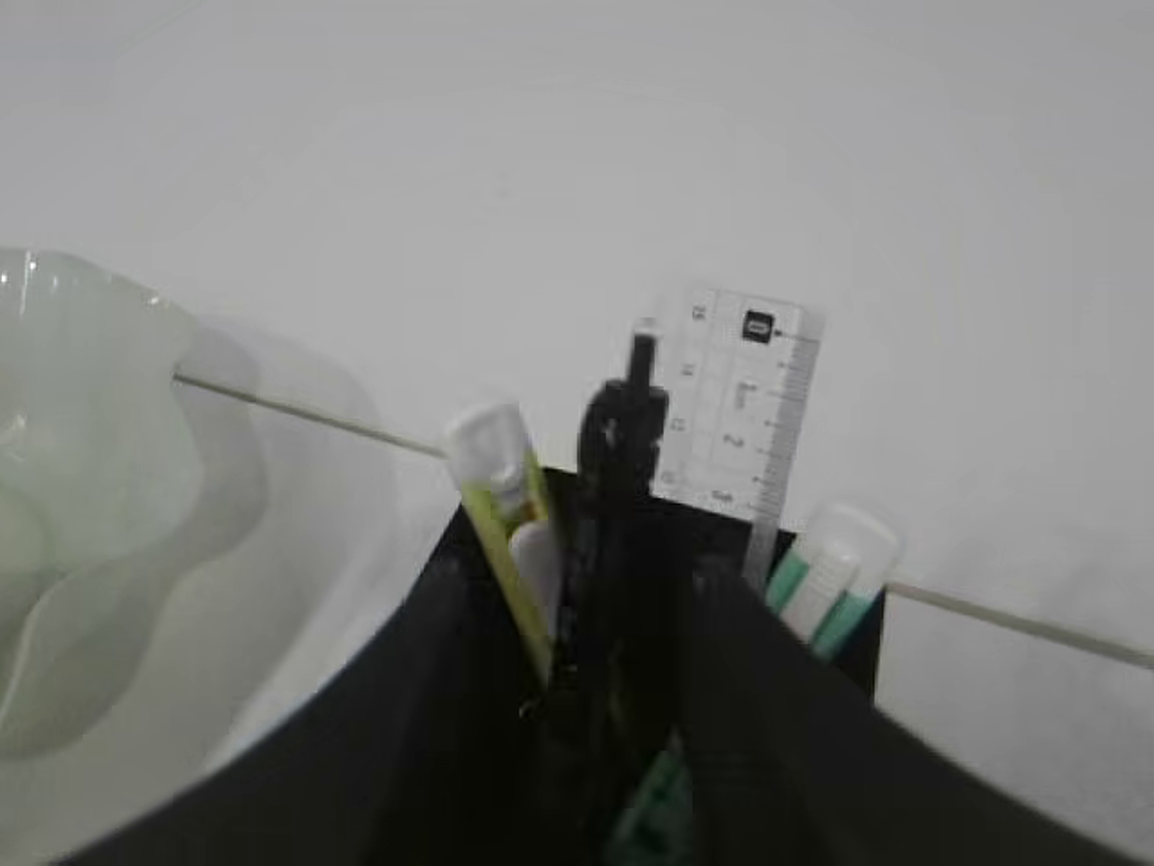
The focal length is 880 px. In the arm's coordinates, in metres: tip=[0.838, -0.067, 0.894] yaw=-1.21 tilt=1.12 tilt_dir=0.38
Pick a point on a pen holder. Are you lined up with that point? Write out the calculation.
Pen holder: pixel (540, 720)
Where the gripper would land if lowered straight down: (582, 713)
Error right in the image ~ -0.008 m
Error up in the image ~ 0.001 m
Image right, in the arm's axes = (cos(yaw), sin(yaw)) = (cos(-1.21), sin(-1.21)) = (0.353, -0.936)
Image up, in the arm's axes = (-sin(yaw), cos(yaw)) = (0.936, 0.353)
Move = error right * image right + error up * image up = -0.008 * (0.353, -0.936) + 0.001 * (0.936, 0.353) = (-0.002, 0.008) m
Goal = tip + move = (0.838, -0.067) + (-0.002, 0.008) = (0.836, -0.059) m
Distance to move = sqrt((-0.002)**2 + 0.008**2) = 0.008 m
Lined up (within 0.02 m)? 0.008 < 0.02, so yes
